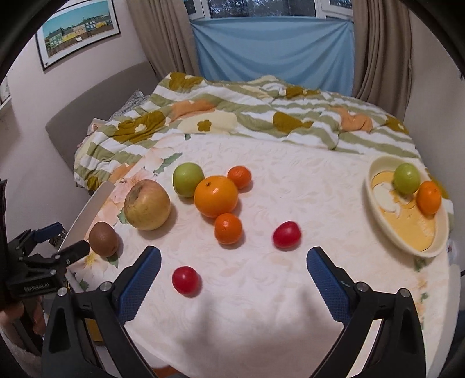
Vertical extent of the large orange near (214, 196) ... 4.7 centimetres
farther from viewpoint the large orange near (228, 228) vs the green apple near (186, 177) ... the green apple
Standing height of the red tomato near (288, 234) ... 2.4 centimetres
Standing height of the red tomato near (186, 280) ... 2.4 centimetres
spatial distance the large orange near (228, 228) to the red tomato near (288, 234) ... 6.8 centimetres
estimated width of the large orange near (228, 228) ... 3.2 centimetres
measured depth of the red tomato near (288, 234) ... 19.1 centimetres
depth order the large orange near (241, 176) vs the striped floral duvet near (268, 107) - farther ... the striped floral duvet
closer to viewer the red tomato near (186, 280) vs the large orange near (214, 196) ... the red tomato
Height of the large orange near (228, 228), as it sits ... 3.2 centimetres
